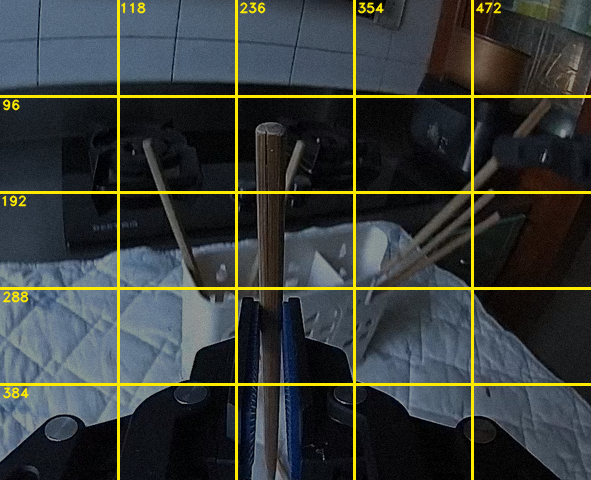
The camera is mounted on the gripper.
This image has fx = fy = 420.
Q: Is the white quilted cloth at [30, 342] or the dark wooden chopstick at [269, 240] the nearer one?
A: The dark wooden chopstick.
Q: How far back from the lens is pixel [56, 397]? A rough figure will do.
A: Approximately 32 cm.
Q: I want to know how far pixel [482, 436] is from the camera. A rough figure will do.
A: Approximately 7 cm.
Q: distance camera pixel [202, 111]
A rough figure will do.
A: Approximately 99 cm.
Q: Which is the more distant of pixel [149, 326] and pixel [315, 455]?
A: Pixel [149, 326].
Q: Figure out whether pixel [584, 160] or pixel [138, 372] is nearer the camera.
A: Pixel [584, 160].
